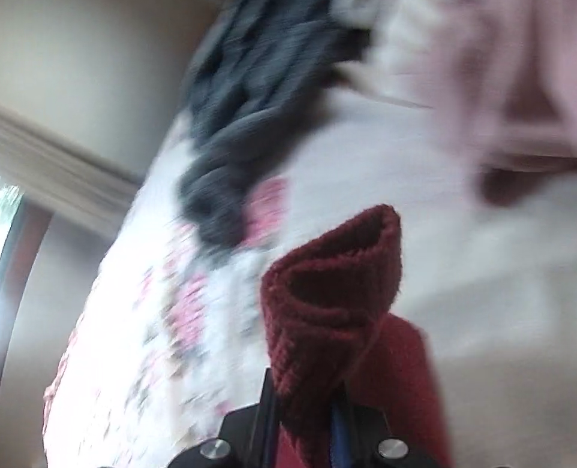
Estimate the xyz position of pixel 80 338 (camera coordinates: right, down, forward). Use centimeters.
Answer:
(-77.3, 35.3, 116.0)

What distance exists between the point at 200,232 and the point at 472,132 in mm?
412

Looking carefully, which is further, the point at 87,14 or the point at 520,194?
the point at 87,14

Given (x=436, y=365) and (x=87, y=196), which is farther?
(x=87, y=196)

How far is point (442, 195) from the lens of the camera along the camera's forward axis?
291mm

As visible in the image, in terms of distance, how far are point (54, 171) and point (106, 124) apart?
32.0 cm

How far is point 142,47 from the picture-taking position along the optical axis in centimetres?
151.9

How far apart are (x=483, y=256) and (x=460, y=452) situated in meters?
0.136

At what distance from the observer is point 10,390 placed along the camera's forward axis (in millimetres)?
1655

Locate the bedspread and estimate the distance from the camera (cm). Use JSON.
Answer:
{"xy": [573, 348], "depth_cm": 16.0}

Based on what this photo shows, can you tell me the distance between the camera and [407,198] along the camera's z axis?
1.043 feet

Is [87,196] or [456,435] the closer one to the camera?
[456,435]

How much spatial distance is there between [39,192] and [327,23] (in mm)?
1530

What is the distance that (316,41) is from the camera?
455 mm

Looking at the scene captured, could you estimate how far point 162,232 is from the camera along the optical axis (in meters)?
0.822

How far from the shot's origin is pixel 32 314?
1656 mm

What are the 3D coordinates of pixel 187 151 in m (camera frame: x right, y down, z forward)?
(-0.262, -0.219, 0.924)

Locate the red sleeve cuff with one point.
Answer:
(333, 282)

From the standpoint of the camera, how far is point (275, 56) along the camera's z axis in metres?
0.495
